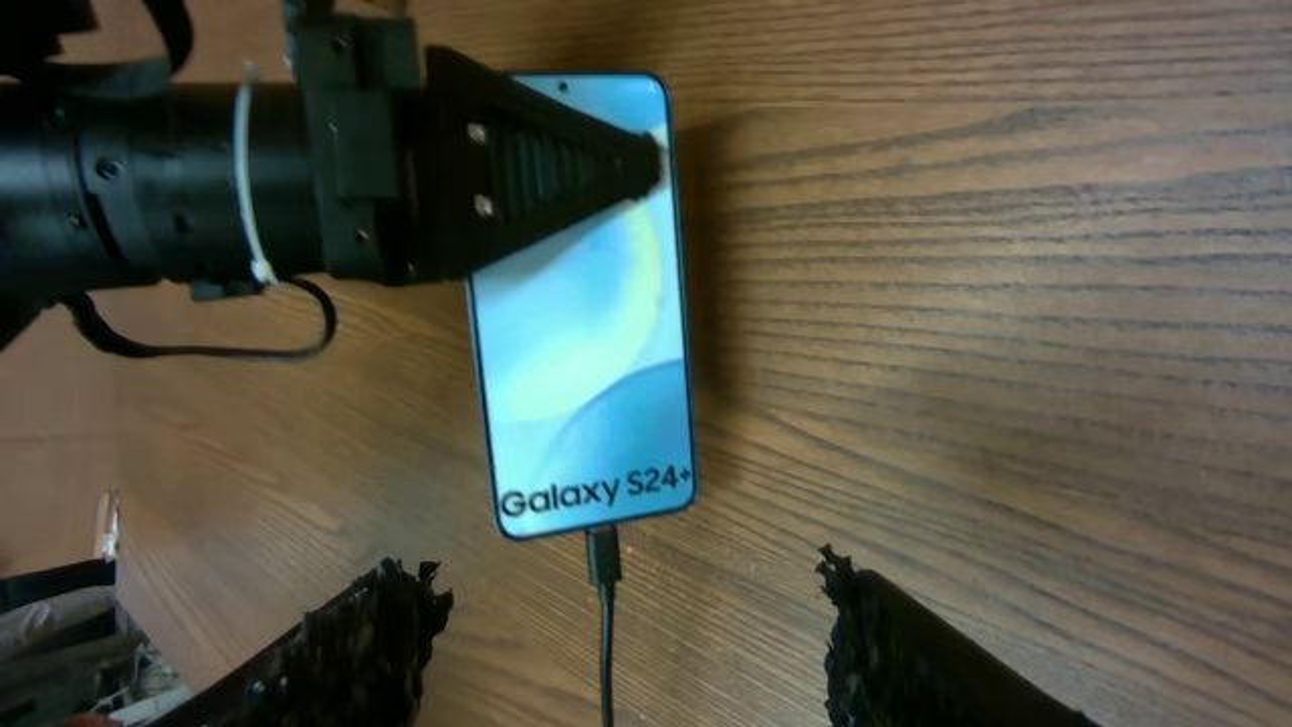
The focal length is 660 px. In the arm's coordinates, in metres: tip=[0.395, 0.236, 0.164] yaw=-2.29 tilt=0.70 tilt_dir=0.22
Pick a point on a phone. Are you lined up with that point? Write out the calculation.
Phone: pixel (576, 301)
Spot straight below the gripper: (910, 445)
Gap right in the picture ~ -0.093 m
Gap up in the picture ~ 0.050 m
Picture right, in the arm's axes = (cos(yaw), sin(yaw)) = (cos(-2.29), sin(-2.29)) = (-0.659, -0.752)
Picture up, in the arm's axes = (-sin(yaw), cos(yaw)) = (0.752, -0.659)
Move = gap right * picture right + gap up * picture up = -0.093 * (-0.659, -0.752) + 0.050 * (0.752, -0.659) = (0.099, 0.037) m
Target = tip + move = (0.395, 0.236) + (0.099, 0.037) = (0.494, 0.273) m
Length of the move = sqrt(0.099**2 + 0.037**2) = 0.106 m
Lined up (within 0.02 m)? 0.106 >= 0.02, so no
